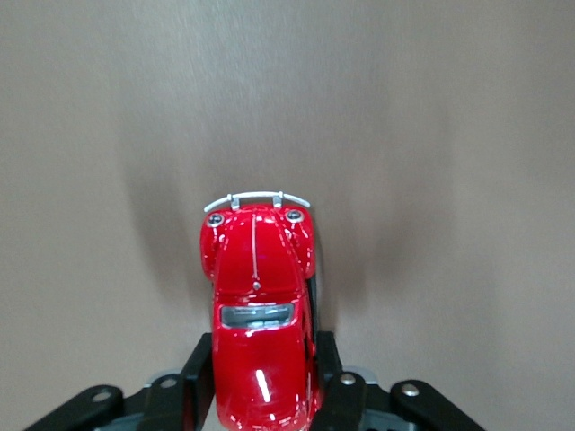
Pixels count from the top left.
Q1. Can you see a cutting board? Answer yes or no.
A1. no

Q2. Point to the red beetle toy. Don't guess: give None if it isn't shown.
A2. (259, 287)

